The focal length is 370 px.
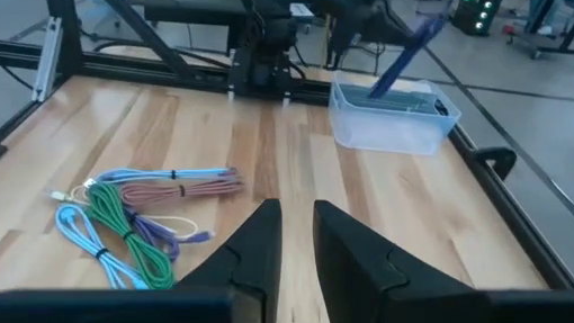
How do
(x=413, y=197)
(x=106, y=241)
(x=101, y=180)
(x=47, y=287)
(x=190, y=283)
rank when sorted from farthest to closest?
(x=413, y=197)
(x=101, y=180)
(x=106, y=241)
(x=47, y=287)
(x=190, y=283)

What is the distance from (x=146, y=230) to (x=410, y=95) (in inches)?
23.03

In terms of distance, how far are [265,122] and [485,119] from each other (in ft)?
8.790

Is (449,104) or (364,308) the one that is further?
(449,104)

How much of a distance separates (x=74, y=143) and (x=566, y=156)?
9.870 ft

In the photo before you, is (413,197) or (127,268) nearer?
(127,268)

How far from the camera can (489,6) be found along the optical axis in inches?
172.38

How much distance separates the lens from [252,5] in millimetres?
638

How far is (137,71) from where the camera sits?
26.84 inches

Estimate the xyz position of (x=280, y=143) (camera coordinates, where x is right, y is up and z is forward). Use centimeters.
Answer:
(-1.1, 3.0, 59.8)

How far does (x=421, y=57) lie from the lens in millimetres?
3709

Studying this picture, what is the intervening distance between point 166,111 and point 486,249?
520mm

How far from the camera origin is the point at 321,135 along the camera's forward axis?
0.637 metres

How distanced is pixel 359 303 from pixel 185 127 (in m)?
0.555

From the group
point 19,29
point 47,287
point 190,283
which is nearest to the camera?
point 190,283

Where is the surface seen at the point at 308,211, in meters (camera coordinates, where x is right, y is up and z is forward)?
(0.028, -0.065, 0.485)

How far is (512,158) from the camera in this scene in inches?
24.67

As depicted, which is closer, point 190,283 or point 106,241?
point 190,283

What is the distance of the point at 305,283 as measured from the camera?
1.306 feet

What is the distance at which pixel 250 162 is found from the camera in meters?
0.545

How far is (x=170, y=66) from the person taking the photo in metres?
0.667

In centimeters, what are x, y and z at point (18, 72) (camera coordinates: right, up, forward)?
(-49.6, 16.4, 63.4)

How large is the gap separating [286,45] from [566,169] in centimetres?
253.4
